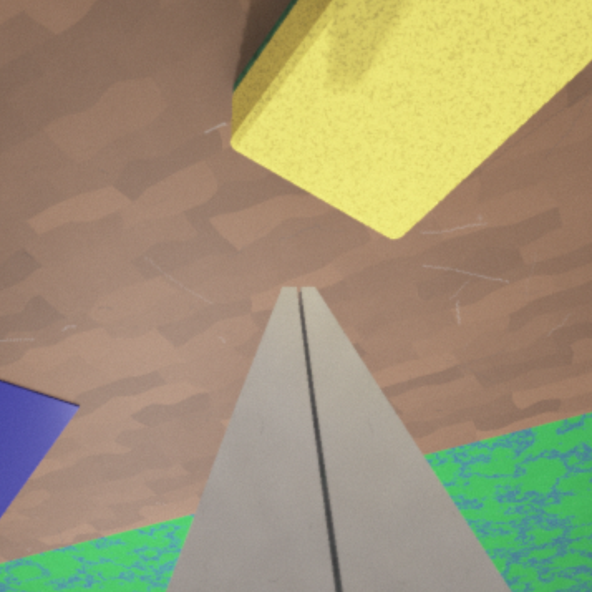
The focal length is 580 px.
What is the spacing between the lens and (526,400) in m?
0.309

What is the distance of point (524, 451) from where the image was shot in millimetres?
1533

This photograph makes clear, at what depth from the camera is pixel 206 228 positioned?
218mm

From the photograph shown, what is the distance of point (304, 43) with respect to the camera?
136 millimetres

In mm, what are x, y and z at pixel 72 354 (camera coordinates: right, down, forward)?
(-104, 27, 264)

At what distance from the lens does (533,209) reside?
0.223 m

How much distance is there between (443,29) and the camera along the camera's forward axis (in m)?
0.135

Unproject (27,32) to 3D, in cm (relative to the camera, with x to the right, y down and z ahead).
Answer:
(-8.0, -7.9, 16.0)

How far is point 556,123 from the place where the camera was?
19.7cm

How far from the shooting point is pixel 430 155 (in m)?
0.159
